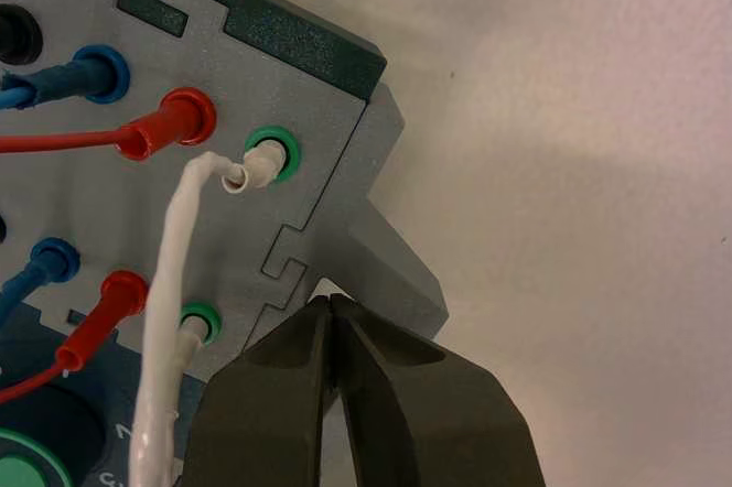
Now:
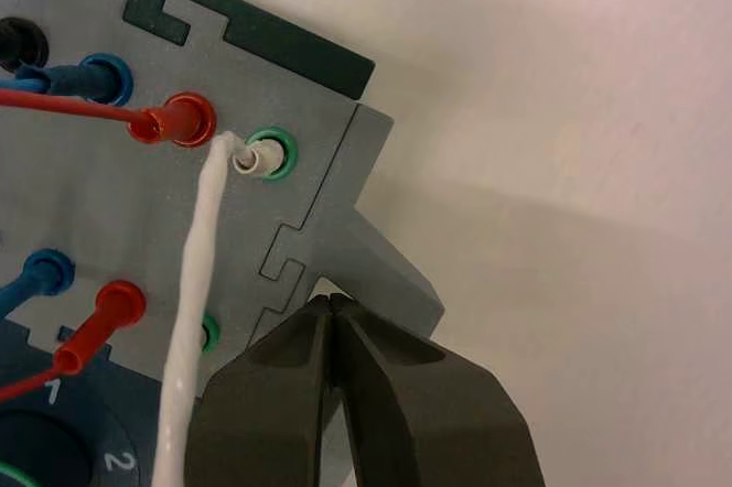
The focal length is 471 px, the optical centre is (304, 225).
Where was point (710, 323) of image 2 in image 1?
out of view
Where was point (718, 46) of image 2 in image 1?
out of view
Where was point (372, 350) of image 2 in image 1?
on the gripper
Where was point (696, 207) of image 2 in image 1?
out of view
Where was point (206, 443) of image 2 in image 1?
on the gripper
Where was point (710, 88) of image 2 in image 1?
out of view
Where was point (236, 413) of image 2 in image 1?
on the gripper
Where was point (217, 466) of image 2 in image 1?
on the gripper
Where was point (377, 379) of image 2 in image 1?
on the gripper
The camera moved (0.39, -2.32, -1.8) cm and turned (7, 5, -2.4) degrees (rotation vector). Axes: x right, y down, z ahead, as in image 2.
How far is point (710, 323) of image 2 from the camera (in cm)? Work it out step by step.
In image 1: out of view, so can't triangulate
Depth by eye ≈ 21.3 cm
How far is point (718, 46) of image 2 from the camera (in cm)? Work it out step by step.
In image 1: out of view, so can't triangulate
Depth by eye ≈ 18.2 cm
